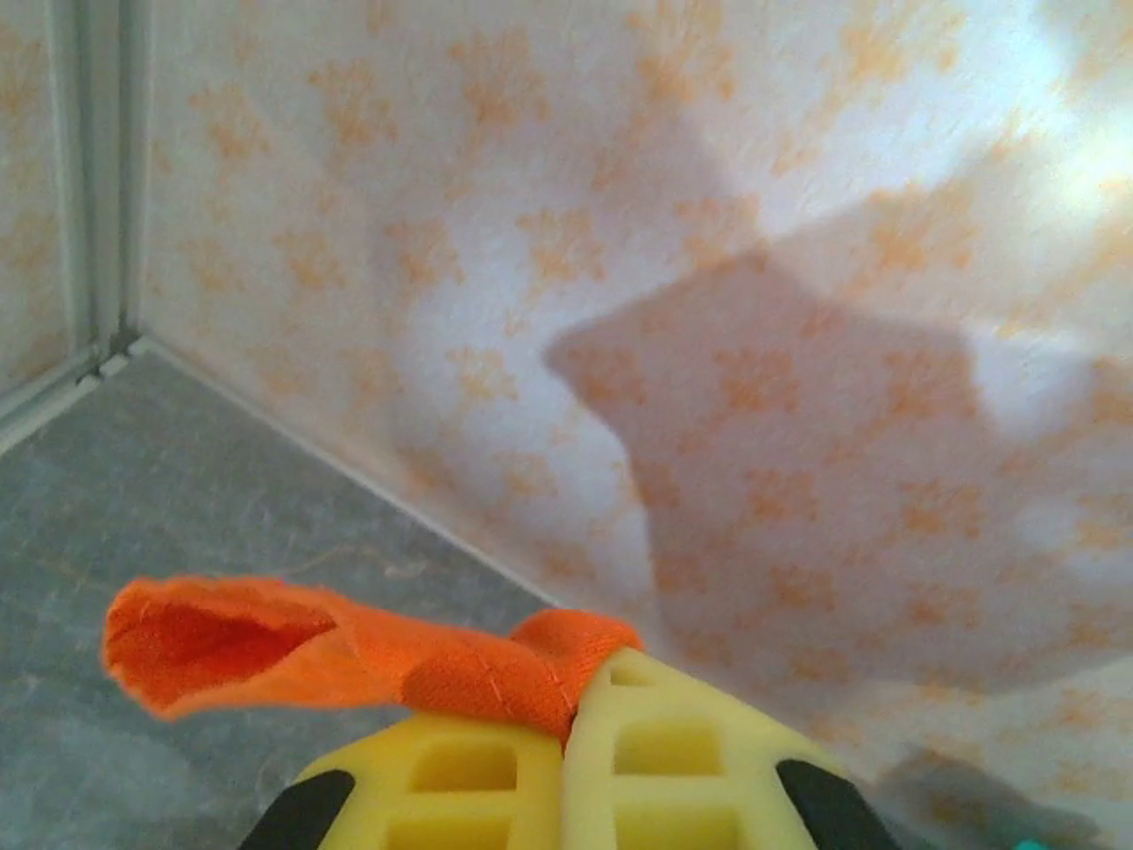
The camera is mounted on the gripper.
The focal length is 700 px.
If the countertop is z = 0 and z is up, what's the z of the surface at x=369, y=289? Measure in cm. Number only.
16.9
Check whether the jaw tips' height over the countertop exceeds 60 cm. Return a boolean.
False.
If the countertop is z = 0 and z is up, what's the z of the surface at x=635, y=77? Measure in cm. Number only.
38.5
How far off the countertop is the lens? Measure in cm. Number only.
51.1
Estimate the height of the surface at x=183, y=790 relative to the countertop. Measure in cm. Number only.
0.0
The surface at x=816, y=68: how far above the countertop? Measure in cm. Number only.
43.4
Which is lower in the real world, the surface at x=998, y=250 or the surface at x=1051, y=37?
surface at x=998, y=250
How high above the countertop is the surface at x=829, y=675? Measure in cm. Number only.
9.7
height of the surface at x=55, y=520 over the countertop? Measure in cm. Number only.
0.0
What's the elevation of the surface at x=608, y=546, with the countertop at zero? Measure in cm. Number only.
8.1
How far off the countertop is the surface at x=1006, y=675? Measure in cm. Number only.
20.1
